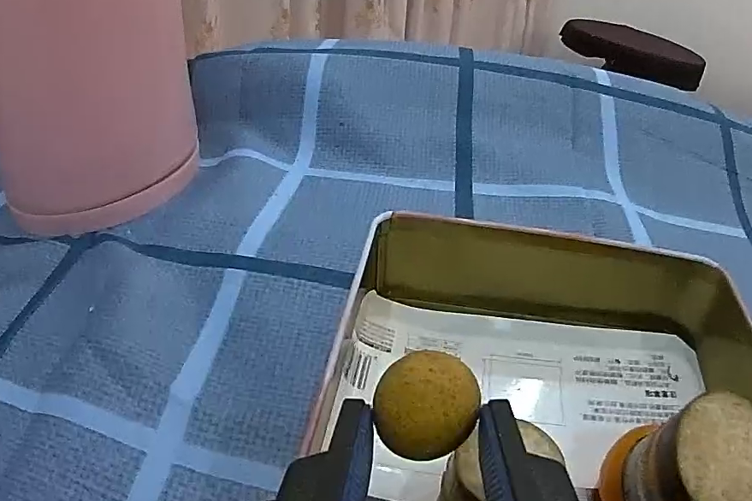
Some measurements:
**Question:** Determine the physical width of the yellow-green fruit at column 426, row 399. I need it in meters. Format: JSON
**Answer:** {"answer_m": 0.024}

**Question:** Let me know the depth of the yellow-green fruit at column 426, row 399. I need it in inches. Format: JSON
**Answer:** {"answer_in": 4.5}

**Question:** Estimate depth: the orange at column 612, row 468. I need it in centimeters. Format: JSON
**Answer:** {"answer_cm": 13.3}

